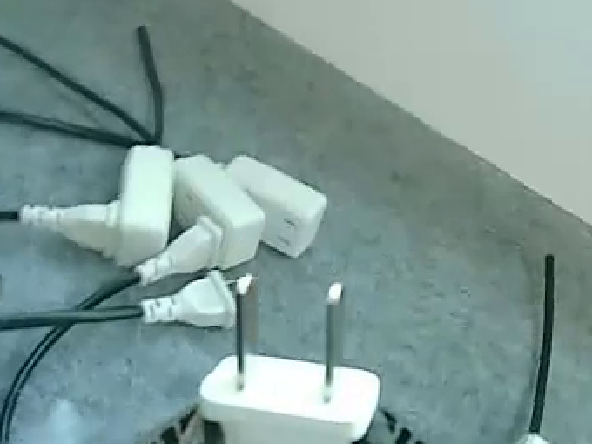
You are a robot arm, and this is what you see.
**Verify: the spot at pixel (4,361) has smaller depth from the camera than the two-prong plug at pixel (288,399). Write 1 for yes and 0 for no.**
0

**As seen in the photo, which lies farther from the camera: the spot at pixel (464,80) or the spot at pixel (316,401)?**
The spot at pixel (464,80).

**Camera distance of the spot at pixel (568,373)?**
37.0 cm.

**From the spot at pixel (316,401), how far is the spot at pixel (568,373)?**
28.9 cm.

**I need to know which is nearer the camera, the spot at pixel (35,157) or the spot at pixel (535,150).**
The spot at pixel (35,157).

